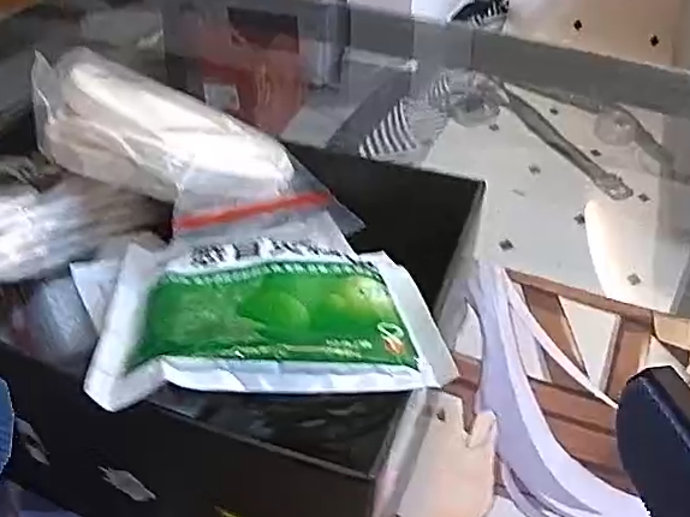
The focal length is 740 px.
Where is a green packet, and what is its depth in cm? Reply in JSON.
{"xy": [263, 315], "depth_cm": 17.0}
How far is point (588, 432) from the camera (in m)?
0.23
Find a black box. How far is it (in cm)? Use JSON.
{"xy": [269, 494], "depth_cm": 15.1}
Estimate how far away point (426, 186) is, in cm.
23.3
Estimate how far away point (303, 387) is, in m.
0.15
